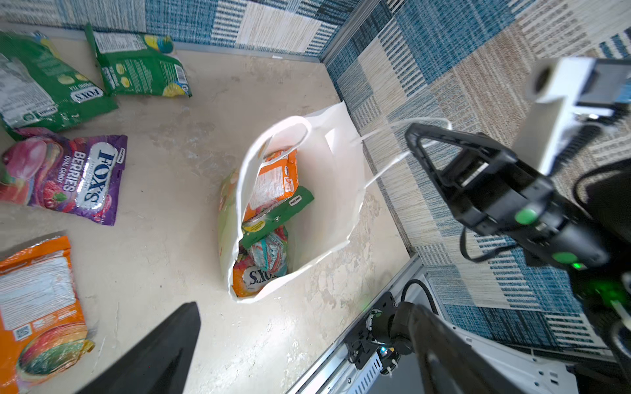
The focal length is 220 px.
In gripper-forward terms, how far away is the orange packet at [44, 342] from the tips?
Answer: Close to 0.097 meters.
In gripper-forward terms, how far away is the purple packet at [62, 175] from the tips?
Answer: Close to 0.216 meters.
In the left-right direction, how far is the orange packet at [44, 342] from the fingers?
Answer: For the orange packet at [44, 342]: 0.300 meters to the left.
how far sideways is the purple packet at [62, 175] from the tool tip
Answer: Close to 0.321 meters to the left.
Along the gripper frame's vertical axis, how far is the orange packet at [44, 342] from where the gripper points?
Answer: Around 0.178 meters down, I think.
